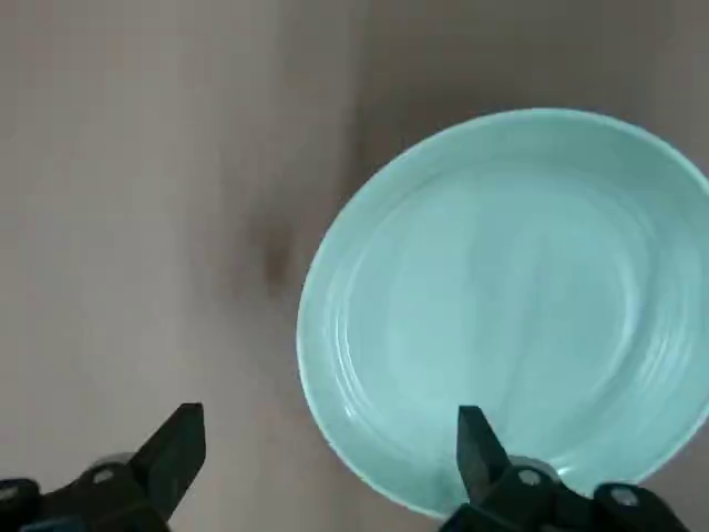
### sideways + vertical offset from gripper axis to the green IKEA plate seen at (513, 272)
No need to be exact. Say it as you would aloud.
right: eighty-three millimetres, then up: forty-four millimetres

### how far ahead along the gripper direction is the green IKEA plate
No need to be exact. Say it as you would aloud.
fifty-eight millimetres

